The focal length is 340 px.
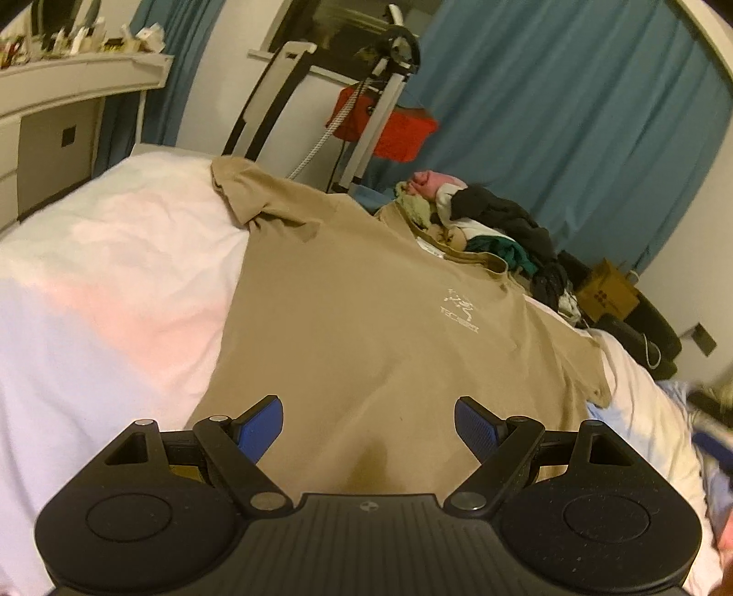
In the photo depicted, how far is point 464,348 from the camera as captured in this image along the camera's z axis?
1.269ft

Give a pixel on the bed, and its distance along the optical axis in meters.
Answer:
(114, 284), 0.224 meters

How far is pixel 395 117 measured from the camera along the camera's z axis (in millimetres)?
976

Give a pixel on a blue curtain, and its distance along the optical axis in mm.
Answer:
[572,114], 1149 mm

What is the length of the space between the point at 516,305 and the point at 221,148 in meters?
1.541

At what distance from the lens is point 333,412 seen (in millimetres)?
250

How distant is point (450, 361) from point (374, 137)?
0.789 meters

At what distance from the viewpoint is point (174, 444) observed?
0.277ft

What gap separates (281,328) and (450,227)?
0.981 m

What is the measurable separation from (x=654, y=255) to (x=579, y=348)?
1669 mm

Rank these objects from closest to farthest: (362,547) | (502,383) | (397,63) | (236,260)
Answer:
1. (362,547)
2. (236,260)
3. (502,383)
4. (397,63)

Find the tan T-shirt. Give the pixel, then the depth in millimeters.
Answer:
(358, 321), 334 millimeters

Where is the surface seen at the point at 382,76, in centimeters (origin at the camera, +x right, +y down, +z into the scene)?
(3.2, -70.2, 79.8)

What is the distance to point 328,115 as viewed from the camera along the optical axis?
1.309 metres

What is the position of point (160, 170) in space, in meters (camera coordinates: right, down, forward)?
(-0.286, -0.207, 0.369)

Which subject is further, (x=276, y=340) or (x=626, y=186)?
(x=626, y=186)

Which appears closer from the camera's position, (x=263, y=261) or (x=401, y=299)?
(x=263, y=261)

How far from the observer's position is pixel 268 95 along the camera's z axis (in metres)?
0.881

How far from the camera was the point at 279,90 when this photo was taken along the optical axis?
2.674ft

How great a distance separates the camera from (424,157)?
1.348 meters
